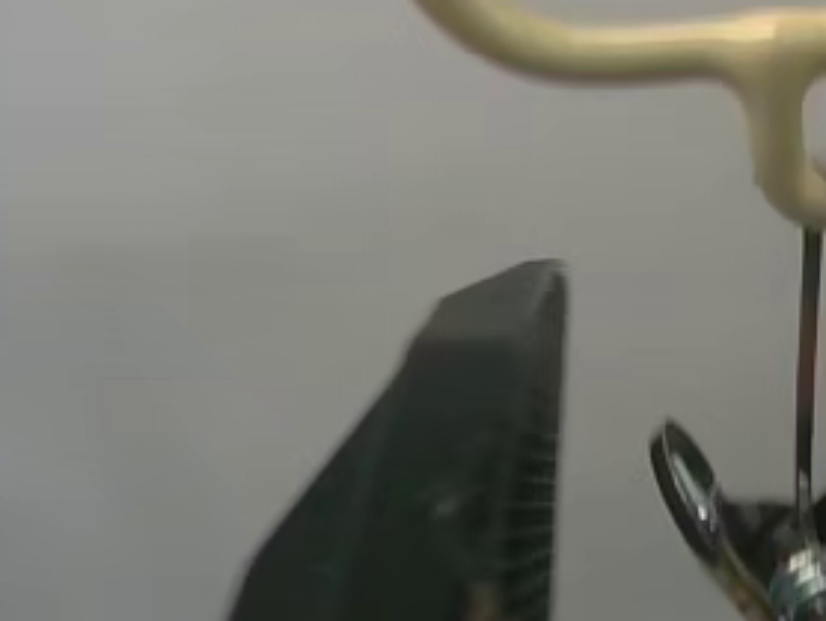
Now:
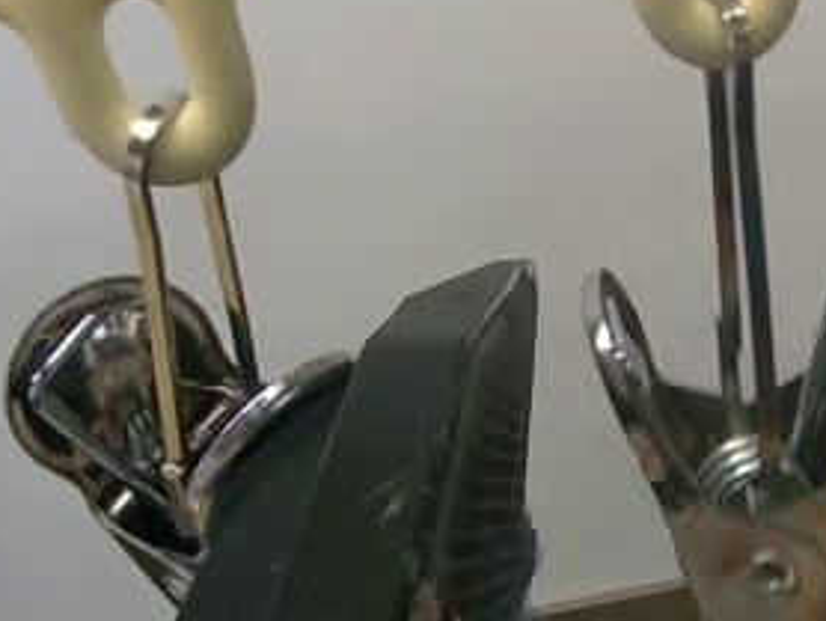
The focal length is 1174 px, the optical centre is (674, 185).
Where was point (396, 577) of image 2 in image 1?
on the gripper
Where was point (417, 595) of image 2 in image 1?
on the gripper
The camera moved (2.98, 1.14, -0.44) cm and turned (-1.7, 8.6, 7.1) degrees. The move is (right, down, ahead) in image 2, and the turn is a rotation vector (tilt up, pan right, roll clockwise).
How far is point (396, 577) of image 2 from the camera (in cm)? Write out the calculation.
Match in image 1: it moves with the camera, so can't triangulate
Estimated depth ≈ 6.2 cm
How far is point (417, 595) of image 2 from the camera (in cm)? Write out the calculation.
Match in image 1: it moves with the camera, so can't triangulate
Estimated depth ≈ 6.2 cm
